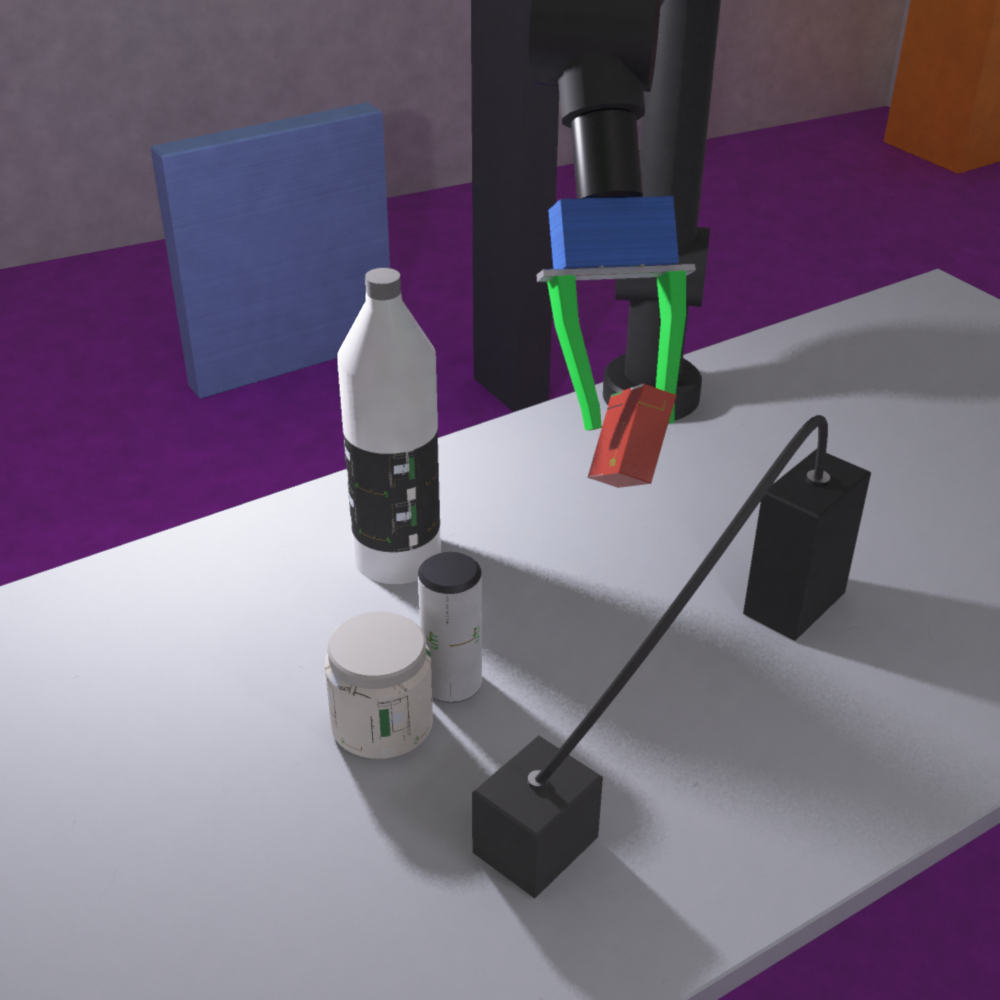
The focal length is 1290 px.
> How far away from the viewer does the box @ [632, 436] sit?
98.5cm
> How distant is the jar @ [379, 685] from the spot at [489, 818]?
14.3cm
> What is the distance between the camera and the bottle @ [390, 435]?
115.6cm
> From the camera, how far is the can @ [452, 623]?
107.0cm
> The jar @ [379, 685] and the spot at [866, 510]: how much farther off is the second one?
33.6cm
